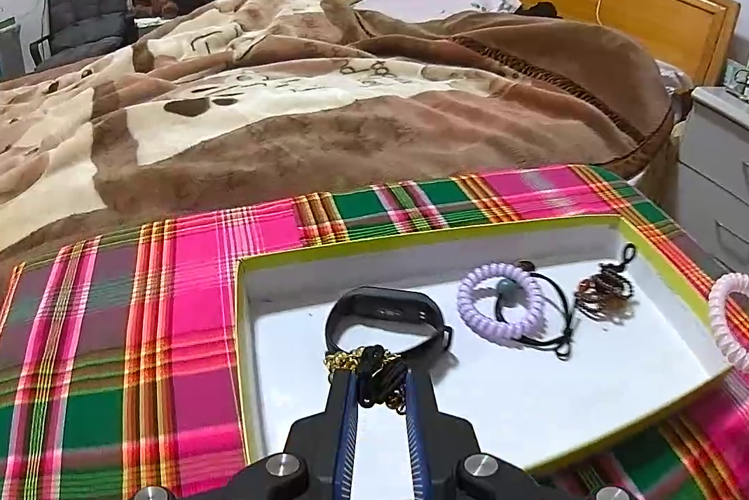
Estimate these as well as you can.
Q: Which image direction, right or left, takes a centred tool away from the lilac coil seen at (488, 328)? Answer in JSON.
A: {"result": "left"}
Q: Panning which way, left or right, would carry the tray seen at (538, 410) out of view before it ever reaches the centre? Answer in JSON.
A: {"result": "left"}
